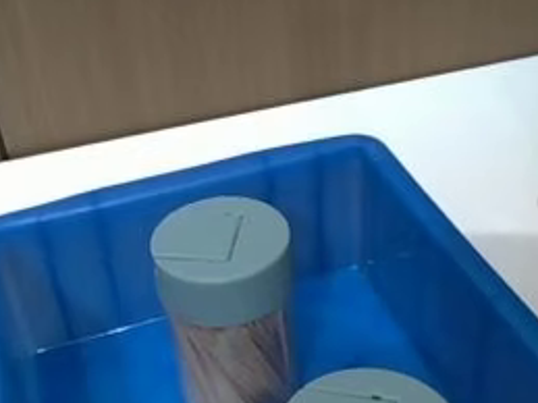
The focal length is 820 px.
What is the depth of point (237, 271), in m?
0.27
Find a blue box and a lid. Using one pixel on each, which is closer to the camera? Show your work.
Blue box: at (75, 377), depth ≈ 34.2 cm
Lid: at (219, 248), depth ≈ 27.6 cm
Compare the depths: 27.6 < 34.2
Closer to the camera: lid
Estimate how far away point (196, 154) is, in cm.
49.8
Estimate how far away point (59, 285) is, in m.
0.34
